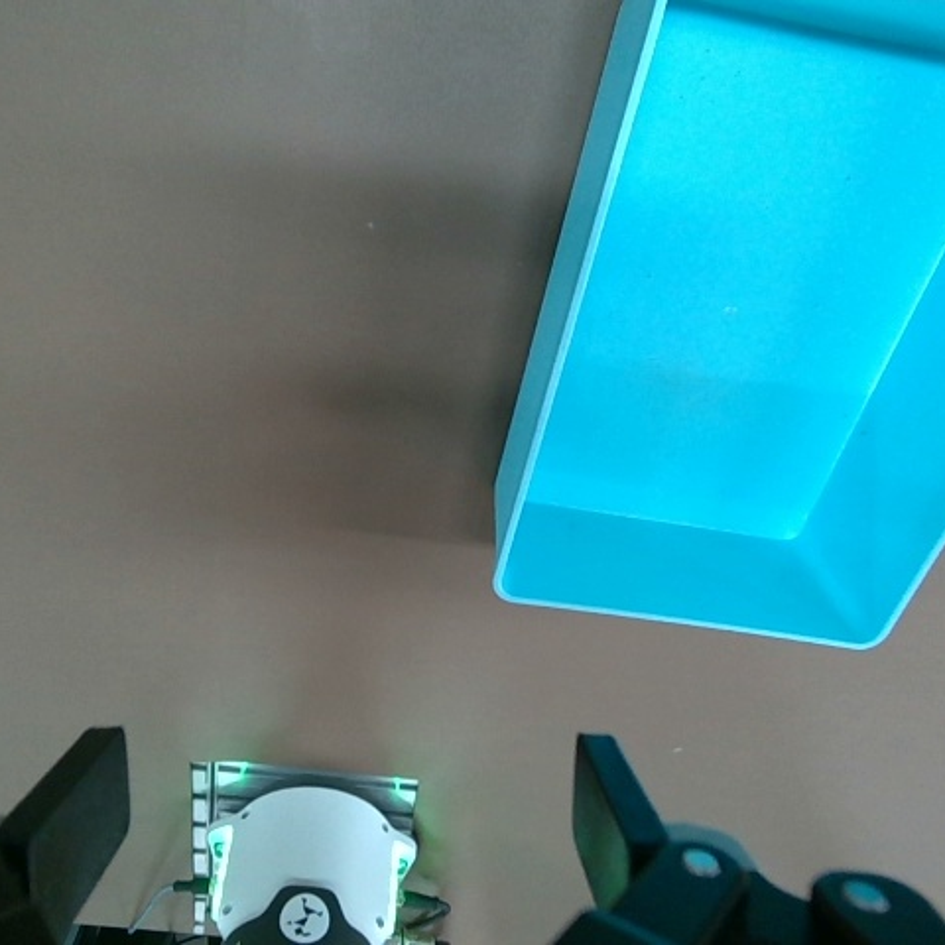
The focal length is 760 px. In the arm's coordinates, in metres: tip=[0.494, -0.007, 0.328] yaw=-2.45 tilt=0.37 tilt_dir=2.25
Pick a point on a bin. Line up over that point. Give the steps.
Bin: at (721, 392)
Spot straight below the gripper: (386, 317)
Offset right in the image ≈ 0.212 m
Offset up in the image ≈ -0.050 m
Image right, in the arm's axes = (cos(yaw), sin(yaw)) = (cos(-2.45), sin(-2.45)) = (-0.770, -0.638)
Image up, in the arm's axes = (-sin(yaw), cos(yaw)) = (0.638, -0.770)
Move = offset right × image right + offset up × image up = 0.212 × (-0.770, -0.638) + (-0.050) × (0.638, -0.770) = (-0.195, -0.097) m
New position = tip + move = (0.494, -0.007) + (-0.195, -0.097) = (0.299, -0.104) m
Length of the move = √((-0.195)² + (-0.097)²) = 0.218 m
Lined up to begin with (within 0.02 m)? 0.218 ≥ 0.02, so no
